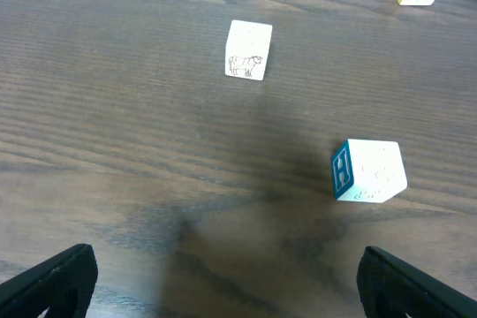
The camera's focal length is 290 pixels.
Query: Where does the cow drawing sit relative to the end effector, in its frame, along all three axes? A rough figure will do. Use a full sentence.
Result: It's 0 inches to the right, 2 inches up and 6 inches forward.
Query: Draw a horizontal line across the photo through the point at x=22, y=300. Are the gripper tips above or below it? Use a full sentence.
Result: The gripper tips appear above the point at x=22, y=300 in the photo.
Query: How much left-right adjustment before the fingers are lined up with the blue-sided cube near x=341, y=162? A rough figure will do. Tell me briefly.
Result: Maybe 3 inches to the right.
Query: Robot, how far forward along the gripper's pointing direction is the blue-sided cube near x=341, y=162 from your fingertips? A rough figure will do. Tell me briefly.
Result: Roughly 4 inches.
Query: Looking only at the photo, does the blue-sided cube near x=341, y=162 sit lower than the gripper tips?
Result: No.
